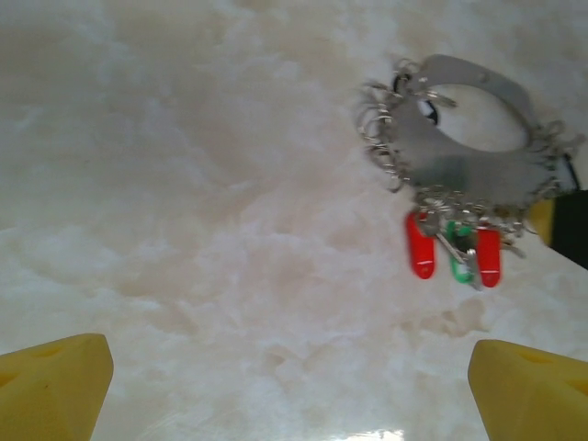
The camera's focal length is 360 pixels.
Tell me if the surface at (186, 346) is nearer to the camera than 40 cm.
Answer: Yes.
Tell me if the surface at (436, 427) is nearer to the camera than 60 cm.
Answer: Yes.
Tell me if the surface at (120, 383) is nearer to the camera than 35 cm.
Answer: Yes.
Tell me if the surface at (285, 288) is nearer to the camera than 9.1 cm.
Answer: No.
Tell me if the surface at (553, 383) is nearer to the camera than 10 cm.
Answer: Yes.
Tell me if the surface at (44, 219) is nearer to the camera than 30 cm.
Answer: Yes.
Say whether the surface at (364, 56) is located less than 60 cm from the camera that shot this.
Answer: Yes.
I'd like to know the distance between the surface at (120, 383) and the surface at (186, 346). [cm]
Answer: About 3.8 cm.
